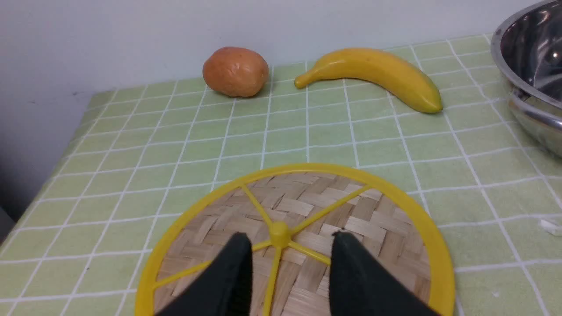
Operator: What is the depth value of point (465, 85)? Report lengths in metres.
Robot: 0.410 metres.
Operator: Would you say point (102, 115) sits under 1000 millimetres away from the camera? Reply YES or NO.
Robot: YES.
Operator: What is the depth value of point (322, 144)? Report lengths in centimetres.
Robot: 37.9 centimetres.
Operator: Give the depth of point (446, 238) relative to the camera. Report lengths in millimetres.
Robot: 272 millimetres.
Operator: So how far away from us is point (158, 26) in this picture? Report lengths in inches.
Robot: 19.4 inches.
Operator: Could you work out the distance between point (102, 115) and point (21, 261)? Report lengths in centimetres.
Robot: 22.4 centimetres.
